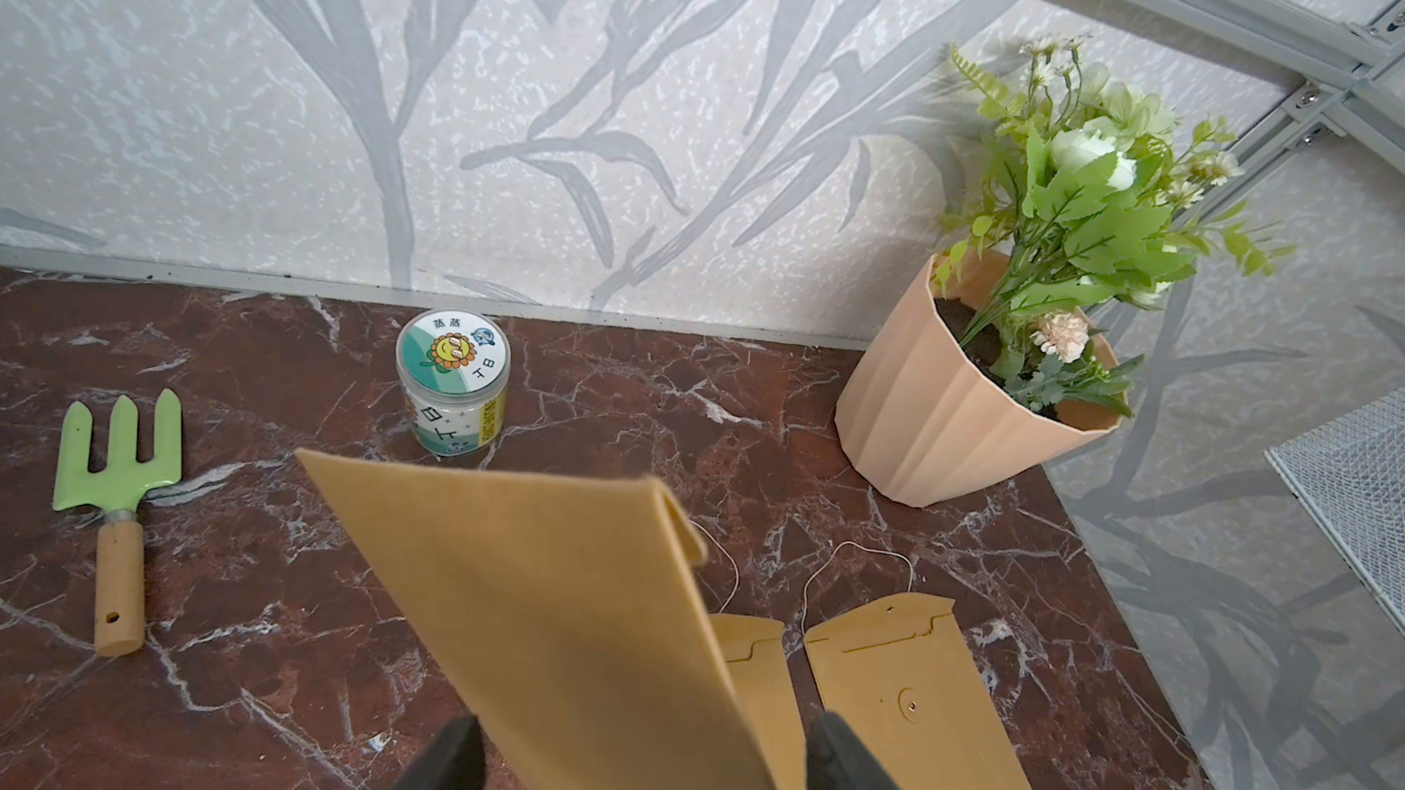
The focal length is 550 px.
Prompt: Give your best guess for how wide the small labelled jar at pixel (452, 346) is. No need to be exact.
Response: 8 centimetres

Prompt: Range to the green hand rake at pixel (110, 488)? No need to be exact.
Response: 38 centimetres

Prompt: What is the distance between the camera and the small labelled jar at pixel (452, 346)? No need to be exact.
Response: 42 centimetres

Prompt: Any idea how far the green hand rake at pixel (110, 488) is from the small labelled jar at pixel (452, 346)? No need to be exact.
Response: 25 centimetres

